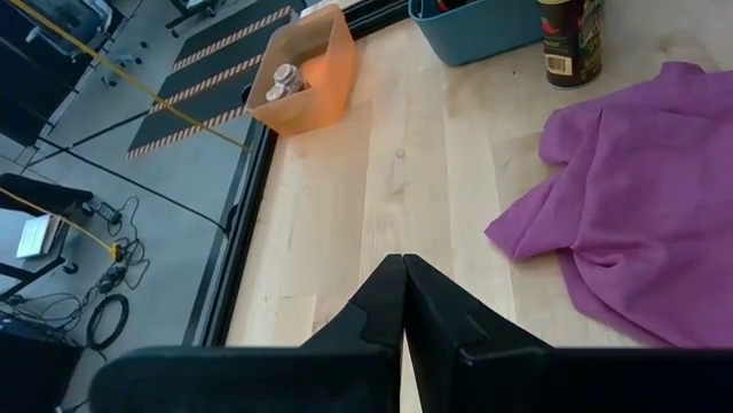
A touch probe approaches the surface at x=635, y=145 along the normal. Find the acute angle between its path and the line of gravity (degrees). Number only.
27

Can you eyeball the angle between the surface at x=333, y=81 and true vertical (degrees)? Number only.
3

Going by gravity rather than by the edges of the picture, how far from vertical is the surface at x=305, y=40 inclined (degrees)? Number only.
10

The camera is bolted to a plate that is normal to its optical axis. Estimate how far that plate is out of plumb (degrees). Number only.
47

